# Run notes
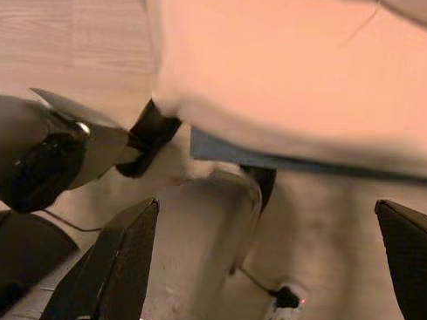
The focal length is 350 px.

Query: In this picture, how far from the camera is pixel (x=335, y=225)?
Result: ~614 millimeters
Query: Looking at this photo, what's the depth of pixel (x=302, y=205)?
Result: ~619 millimeters
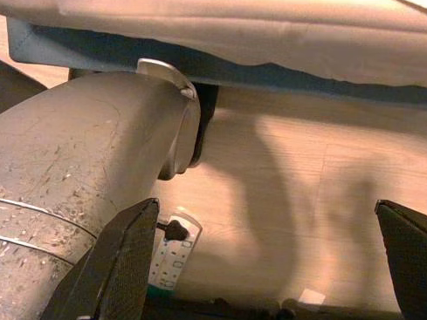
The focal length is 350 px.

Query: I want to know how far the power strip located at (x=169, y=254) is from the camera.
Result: ~675 millimeters
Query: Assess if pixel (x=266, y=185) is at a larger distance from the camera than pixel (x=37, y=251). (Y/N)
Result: Y
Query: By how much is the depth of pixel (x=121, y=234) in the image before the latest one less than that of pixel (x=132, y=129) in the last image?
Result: 83 millimeters
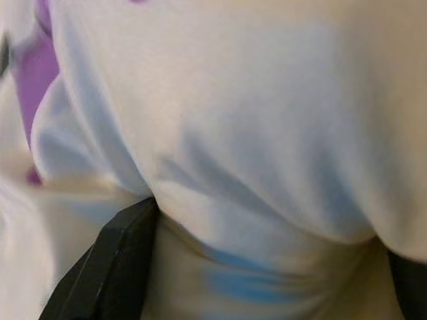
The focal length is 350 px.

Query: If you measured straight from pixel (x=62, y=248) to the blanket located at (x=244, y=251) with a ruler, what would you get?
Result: ~58 millimeters
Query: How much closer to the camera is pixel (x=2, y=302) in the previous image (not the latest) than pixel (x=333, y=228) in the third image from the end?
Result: 524 millimeters
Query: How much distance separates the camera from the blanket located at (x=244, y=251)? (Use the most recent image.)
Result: ~81 millimeters
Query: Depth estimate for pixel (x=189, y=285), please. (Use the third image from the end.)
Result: ~171 millimeters
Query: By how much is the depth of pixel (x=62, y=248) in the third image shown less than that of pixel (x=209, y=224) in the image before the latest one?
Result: 550 millimeters
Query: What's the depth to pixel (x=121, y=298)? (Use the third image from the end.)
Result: ~78 millimeters
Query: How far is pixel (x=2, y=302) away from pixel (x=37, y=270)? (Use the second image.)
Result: ~11 millimeters
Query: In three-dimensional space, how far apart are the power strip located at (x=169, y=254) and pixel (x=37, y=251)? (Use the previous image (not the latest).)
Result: ~594 millimeters
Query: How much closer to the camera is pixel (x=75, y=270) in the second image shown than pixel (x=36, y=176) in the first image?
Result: 242 millimeters
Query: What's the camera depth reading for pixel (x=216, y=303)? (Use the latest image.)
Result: ~88 millimeters
